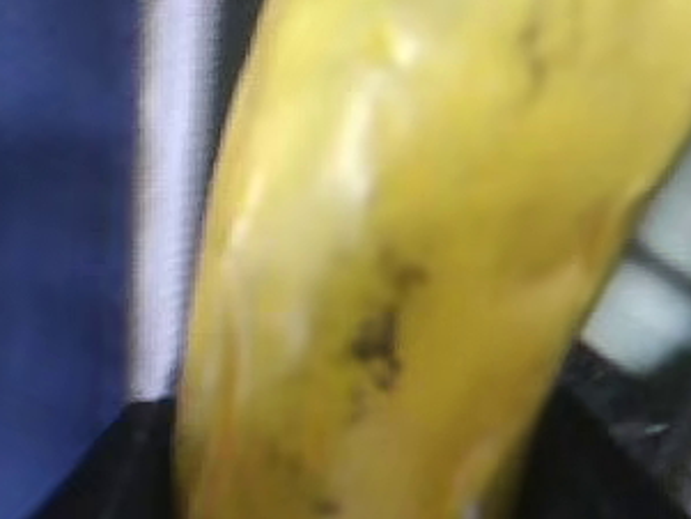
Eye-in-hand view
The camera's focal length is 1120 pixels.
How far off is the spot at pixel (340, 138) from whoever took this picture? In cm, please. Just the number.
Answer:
7.9
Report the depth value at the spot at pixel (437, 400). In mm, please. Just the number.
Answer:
88
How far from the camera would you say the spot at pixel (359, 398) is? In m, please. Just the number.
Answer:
0.087
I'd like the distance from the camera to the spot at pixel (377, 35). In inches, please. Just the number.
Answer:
3.0
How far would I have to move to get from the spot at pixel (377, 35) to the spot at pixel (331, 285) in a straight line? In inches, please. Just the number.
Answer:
0.7
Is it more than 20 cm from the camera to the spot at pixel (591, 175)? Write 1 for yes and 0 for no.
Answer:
0
